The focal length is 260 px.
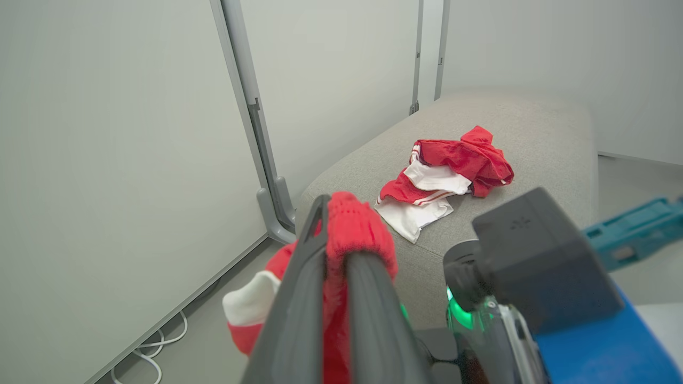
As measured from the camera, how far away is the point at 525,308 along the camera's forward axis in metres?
0.07

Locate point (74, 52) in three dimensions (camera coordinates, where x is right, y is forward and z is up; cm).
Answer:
(-43.8, 39.7, 21.5)

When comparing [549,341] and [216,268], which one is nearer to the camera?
[549,341]

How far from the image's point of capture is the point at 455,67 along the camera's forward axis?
1310 millimetres

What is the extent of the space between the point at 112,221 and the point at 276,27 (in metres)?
0.60

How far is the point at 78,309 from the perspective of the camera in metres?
0.48

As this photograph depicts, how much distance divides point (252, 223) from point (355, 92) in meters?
0.66

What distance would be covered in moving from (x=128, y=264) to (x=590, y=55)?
63.71 inches

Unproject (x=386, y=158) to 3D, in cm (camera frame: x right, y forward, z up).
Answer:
(10.7, 63.1, 6.1)

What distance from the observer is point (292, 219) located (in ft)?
2.98

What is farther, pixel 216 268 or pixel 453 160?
pixel 216 268

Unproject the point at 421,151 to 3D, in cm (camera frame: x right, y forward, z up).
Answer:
(14.5, 47.1, 5.9)

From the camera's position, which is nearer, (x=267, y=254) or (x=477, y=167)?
(x=477, y=167)

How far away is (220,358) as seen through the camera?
0.62 m

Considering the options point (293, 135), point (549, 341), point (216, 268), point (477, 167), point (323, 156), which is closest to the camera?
point (549, 341)

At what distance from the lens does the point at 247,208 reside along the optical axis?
0.78m

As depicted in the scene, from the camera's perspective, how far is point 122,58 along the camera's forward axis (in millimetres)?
453

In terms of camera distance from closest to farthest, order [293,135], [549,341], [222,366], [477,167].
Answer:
[549,341] < [477,167] < [222,366] < [293,135]

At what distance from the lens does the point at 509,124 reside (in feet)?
2.37

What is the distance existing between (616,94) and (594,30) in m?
0.26

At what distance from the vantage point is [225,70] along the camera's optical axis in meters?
0.62

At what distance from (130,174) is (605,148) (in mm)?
1635

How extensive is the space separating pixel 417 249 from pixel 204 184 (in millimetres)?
528
